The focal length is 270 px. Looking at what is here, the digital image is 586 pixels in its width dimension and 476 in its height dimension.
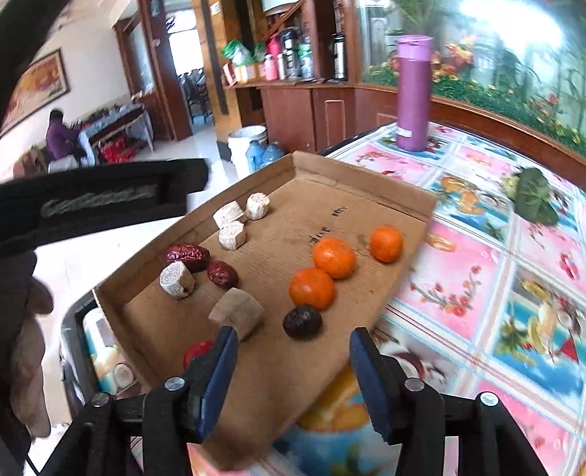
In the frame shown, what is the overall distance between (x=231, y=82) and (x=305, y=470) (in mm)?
2097

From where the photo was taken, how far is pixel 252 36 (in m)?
1.644

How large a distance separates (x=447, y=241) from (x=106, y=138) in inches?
144.63

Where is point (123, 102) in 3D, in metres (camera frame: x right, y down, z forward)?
(-2.937, -2.463, 3.525)

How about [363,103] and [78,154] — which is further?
[78,154]

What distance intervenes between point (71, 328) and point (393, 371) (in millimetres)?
293

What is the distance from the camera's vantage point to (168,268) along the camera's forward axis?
224 millimetres

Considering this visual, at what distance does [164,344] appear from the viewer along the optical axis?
186 millimetres

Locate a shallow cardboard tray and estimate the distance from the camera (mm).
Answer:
(340, 207), 303 mm

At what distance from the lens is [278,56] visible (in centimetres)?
147.1

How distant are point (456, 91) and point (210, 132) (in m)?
3.076

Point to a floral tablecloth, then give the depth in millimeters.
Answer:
[513,267], 210 millimeters

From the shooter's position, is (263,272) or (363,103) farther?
(363,103)

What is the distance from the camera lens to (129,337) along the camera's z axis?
185 mm

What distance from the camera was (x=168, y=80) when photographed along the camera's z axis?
110.41 inches

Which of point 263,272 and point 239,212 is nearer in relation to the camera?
point 263,272

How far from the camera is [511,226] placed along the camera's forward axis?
0.260 m

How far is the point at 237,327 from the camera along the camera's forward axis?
0.551ft

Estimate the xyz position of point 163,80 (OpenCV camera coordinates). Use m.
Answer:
(-1.681, -2.125, 2.747)
